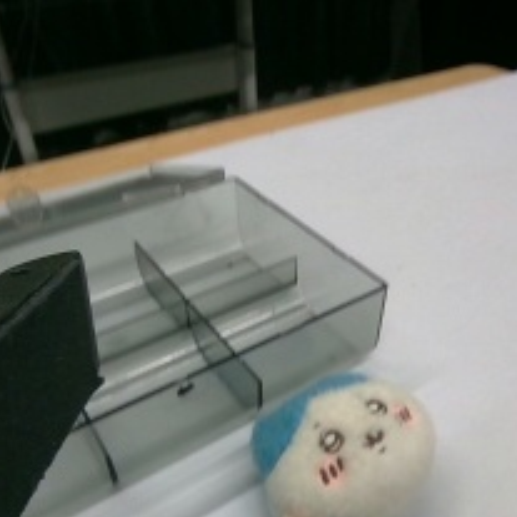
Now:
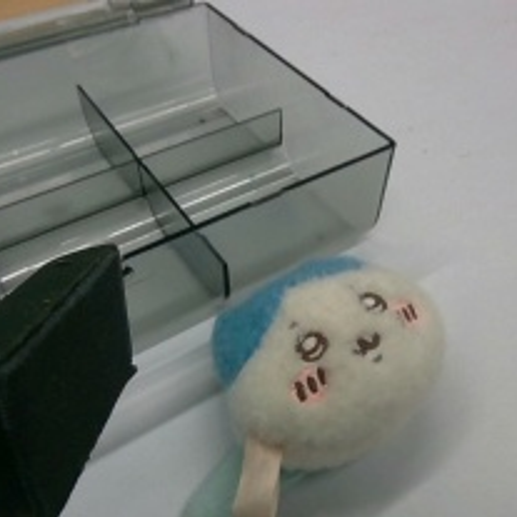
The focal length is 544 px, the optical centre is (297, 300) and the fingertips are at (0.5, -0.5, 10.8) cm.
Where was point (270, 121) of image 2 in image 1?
[288, 266]
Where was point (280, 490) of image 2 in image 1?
out of view
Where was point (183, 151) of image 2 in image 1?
[220, 292]
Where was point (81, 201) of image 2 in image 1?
[135, 333]
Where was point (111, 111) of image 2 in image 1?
[160, 260]
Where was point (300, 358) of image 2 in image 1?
[323, 451]
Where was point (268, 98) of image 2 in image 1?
[284, 247]
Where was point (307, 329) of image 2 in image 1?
[327, 428]
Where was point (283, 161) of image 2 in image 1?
[298, 297]
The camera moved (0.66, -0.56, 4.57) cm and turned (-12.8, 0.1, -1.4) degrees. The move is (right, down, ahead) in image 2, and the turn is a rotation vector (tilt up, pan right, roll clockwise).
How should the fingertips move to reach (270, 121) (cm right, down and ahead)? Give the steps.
Match in image 1: (288, 266)
Lens distortion: small
Without the rotation = (288, 266) rotated by (12.8, -0.1, 1.4) degrees = (289, 140)
Disparity in x = 289 - 270 = 19 px
Pixels from centre = 289 - 297 = -8 px
Depth = (focal length · move right - pixels from centre · move ahead) / disparity = (544 · 0.66 - (-8) · 4.57) / 19 = (359.04 - (-36.56)) / 19 = 395.6 / 19 = 20.8 cm
Right of the camera = (x - centre x) · depth / focal length = (270 - 297) · 20.8 / 544 = -1.0 cm
Down from the camera = (y - centre y) · depth / focal length = (121 - 300) · 20.8 / 544 = -6.8 cm
Offset = (right, down, depth) - fingertips = (-1.0, -6.8, 20.8) - (0.5, -0.5, 10.8) = (-1.5, -6.3, 10.0) cm
If I closed now, would that point be between the fingertips? no
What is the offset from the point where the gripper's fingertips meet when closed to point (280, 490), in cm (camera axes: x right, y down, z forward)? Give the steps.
Match in image 1: out of view, so can't triangulate
Depth by eye ≈ 14.2 cm
Right of the camera = (x - centre x) · depth / focal length = (280 - 297) · 14.2 / 544 = -0.4 cm
Down from the camera = (y - centre y) · depth / focal length = (490 - 300) · 14.2 / 544 = 5.0 cm
Offset = (right, down, depth) - fingertips = (-0.4, 5.0, 14.2) - (0.5, -0.5, 10.8) = (-0.9, 5.5, 3.4) cm
If I closed now, would that point be between the fingertips? no
